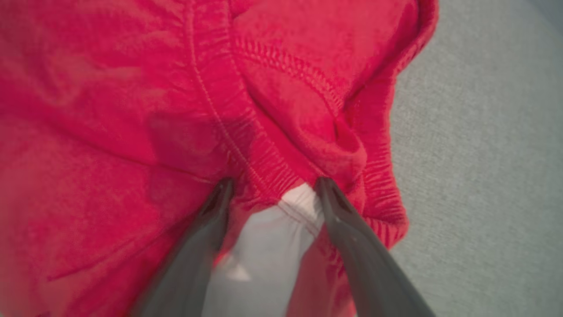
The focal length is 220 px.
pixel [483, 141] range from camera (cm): 14.3
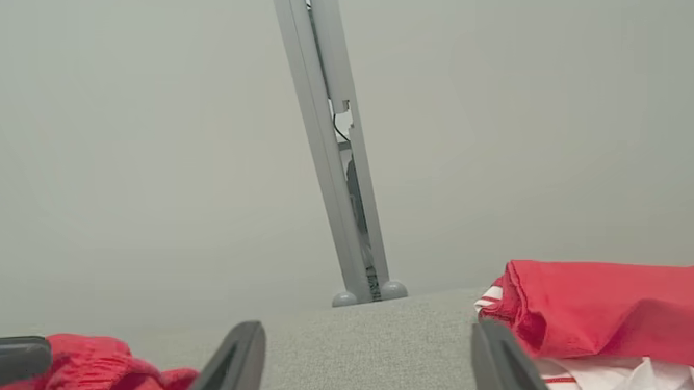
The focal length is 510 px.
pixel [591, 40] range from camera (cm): 62.7
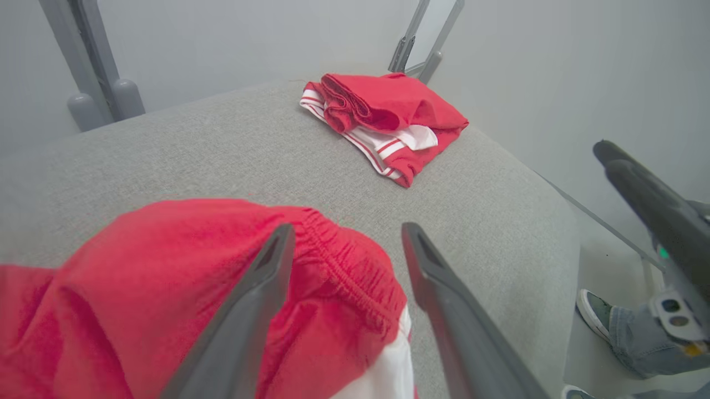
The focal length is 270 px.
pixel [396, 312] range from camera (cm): 12.6
